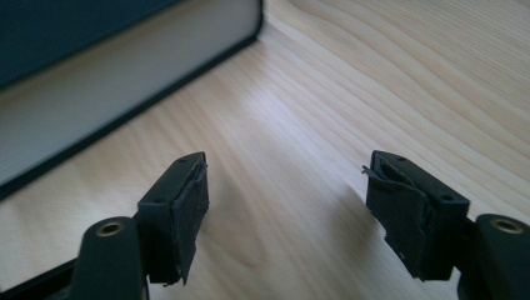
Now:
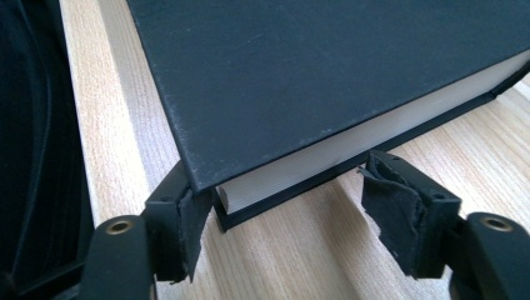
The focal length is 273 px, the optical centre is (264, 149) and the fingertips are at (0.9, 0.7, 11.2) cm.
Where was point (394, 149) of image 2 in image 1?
[169, 103]
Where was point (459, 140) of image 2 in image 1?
[237, 92]
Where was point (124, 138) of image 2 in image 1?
out of view
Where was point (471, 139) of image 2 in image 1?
[249, 88]
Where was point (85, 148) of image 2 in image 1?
out of view
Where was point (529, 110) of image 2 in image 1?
[289, 46]
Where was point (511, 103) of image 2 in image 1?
[274, 41]
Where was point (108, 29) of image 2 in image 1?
out of view
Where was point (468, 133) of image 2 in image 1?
[243, 82]
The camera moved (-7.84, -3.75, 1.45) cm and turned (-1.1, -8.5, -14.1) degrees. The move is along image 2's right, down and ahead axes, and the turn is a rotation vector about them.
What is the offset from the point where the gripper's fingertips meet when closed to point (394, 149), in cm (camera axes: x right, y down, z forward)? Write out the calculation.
Same point in image 1: (169, 103)
Lens distortion: small
With the camera's turn undone = (169, 103) rotated by (1.1, 8.5, 14.1) degrees = (226, 83)
Parallax in x = 226 - 394 = -168 px
Pixels from centre = 226 - 264 = -38 px
Depth = (focal length * move right - pixels from centre * move ahead) / parallax = (273 * (-7.84) - (-38) * 1.45) / (-168) = (-2140.32 - (-55.1)) / (-168) = -2085.22 / (-168) = 12.4 cm
Right of the camera = (x - centre x) * depth / focal length = (394 - 264) * 12.4 / 273 = 5.9 cm
Down from the camera = (y - centre y) * depth / focal length = (149 - 149) * 12.4 / 273 = 0.0 cm
Offset = (right, down, depth) - fingertips = (5.9, 0.0, 12.4) - (0.9, 0.7, 11.2) = (5.0, -0.7, 1.2) cm
Is that point where the fingertips would close? no
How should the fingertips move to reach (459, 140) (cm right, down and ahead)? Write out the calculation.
Same point in image 1: (237, 92)
Lens distortion: small
With the camera's turn undone = (237, 92) rotated by (1.1, 8.5, 14.1) degrees = (293, 87)
Parallax in x = 293 - 459 = -166 px
Pixels from centre = 293 - 264 = 29 px
Depth = (focal length * move right - pixels from centre * move ahead) / parallax = (273 * (-7.84) - 29 * 1.45) / (-166) = (-2140.32 - 42.05) / (-166) = -2182.37 / (-166) = 13.1 cm
Right of the camera ≈ 9.5 cm
Down from the camera ≈ -0.5 cm
Offset = (right, down, depth) - fingertips = (9.5, -0.5, 13.1) - (0.9, 0.7, 11.2) = (8.6, -1.2, 1.9) cm
Is that point where the fingertips would close? no
